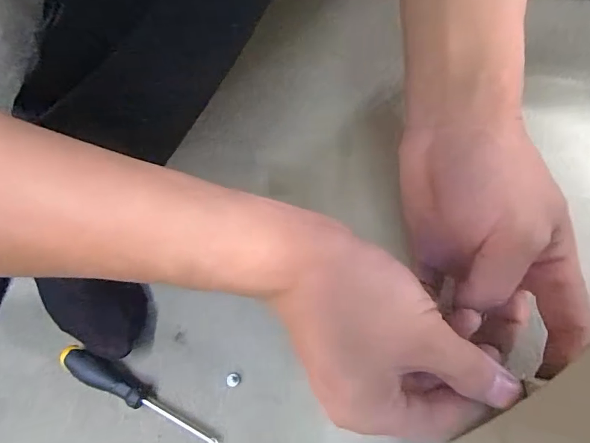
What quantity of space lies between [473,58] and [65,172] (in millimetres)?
201

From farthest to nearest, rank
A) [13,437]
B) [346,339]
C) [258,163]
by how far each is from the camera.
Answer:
[258,163], [13,437], [346,339]

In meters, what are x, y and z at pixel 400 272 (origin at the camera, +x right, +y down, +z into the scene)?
(0.046, 0.023, 0.181)

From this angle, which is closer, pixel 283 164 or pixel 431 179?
pixel 431 179

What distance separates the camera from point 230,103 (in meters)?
0.43

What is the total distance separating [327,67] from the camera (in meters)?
0.39

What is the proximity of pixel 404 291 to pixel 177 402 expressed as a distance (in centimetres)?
26.3

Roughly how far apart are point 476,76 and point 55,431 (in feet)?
1.33

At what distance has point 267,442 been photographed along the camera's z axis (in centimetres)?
33.6

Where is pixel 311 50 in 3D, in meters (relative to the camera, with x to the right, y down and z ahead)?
(0.013, -0.152, 0.375)

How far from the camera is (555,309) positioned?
0.700 feet

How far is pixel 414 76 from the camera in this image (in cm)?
23.4

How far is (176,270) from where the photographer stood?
168 mm

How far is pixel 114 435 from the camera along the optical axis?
0.33 metres

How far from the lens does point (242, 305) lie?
1.334ft

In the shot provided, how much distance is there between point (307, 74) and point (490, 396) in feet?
1.03

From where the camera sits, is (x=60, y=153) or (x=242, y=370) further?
(x=242, y=370)

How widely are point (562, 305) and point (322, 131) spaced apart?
30.6cm

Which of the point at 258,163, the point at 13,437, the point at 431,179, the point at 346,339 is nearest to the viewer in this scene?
the point at 346,339

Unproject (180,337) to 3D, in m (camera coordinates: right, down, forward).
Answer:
(-0.111, 0.112, 0.381)

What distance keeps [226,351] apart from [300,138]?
0.24 metres

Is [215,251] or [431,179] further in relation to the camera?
[431,179]

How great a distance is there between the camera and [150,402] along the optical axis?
340mm
